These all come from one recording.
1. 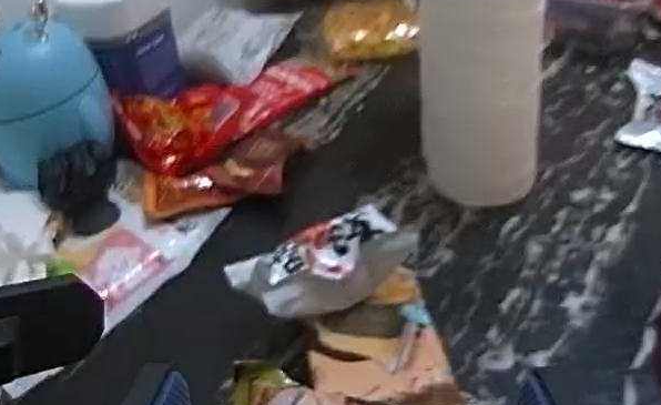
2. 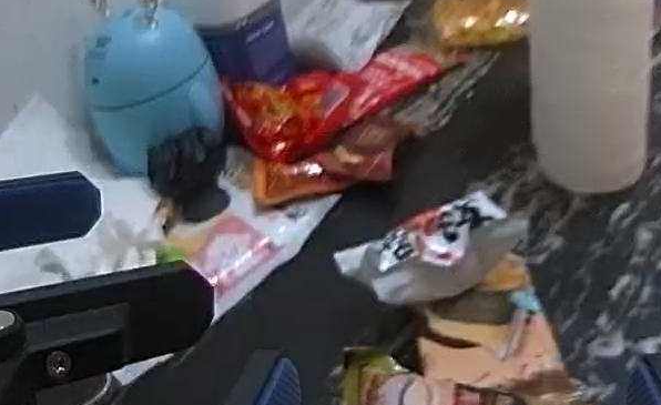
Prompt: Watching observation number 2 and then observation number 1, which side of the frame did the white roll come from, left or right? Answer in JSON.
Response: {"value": "right"}

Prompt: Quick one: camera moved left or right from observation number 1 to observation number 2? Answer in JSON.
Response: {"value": "left"}

